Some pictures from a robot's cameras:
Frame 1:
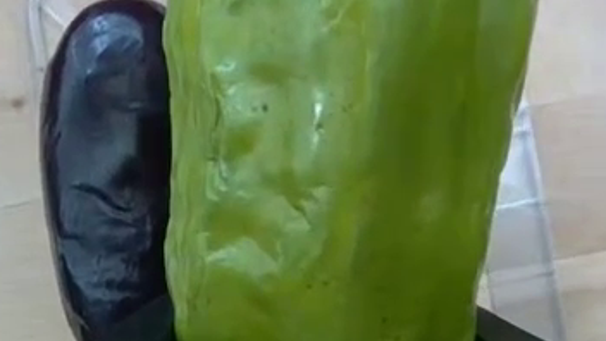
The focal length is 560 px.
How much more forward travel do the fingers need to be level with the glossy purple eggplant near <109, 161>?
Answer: Roughly 3.9 cm
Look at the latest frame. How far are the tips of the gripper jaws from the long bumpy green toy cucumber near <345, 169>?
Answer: Roughly 5.0 cm
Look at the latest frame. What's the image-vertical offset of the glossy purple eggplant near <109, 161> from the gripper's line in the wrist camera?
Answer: 2.3 cm up
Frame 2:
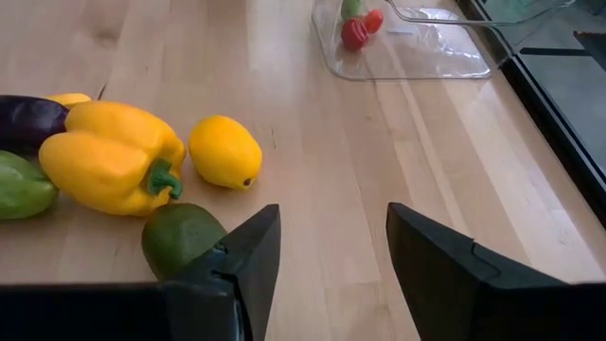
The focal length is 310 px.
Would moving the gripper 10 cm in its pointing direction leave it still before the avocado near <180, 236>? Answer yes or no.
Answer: No
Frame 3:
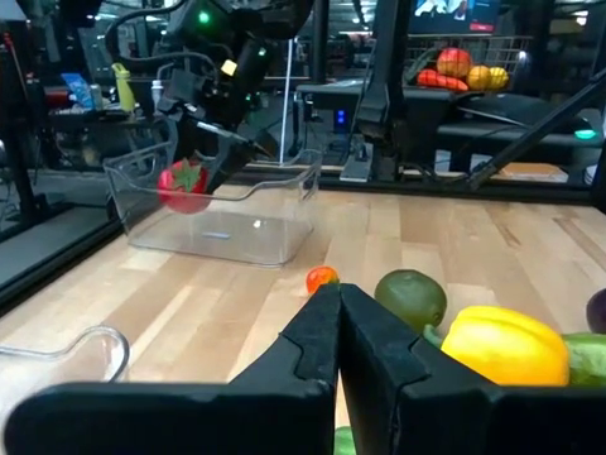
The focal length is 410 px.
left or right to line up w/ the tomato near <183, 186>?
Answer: Left
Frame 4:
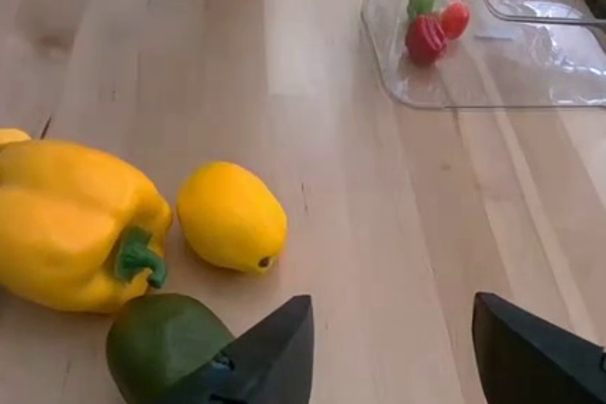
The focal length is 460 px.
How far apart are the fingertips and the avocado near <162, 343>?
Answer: Roughly 12.1 cm
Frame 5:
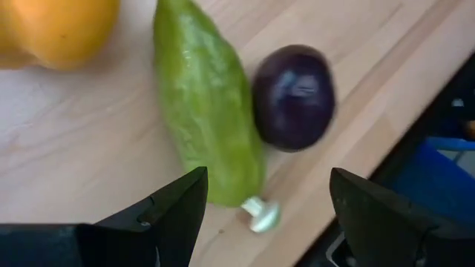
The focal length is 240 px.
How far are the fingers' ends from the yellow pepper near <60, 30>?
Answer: Roughly 9.5 cm
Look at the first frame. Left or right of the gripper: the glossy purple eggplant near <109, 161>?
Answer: Left
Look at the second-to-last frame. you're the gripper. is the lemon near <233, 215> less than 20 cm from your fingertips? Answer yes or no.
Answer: Yes
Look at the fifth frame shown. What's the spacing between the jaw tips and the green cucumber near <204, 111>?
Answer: Roughly 4.6 cm
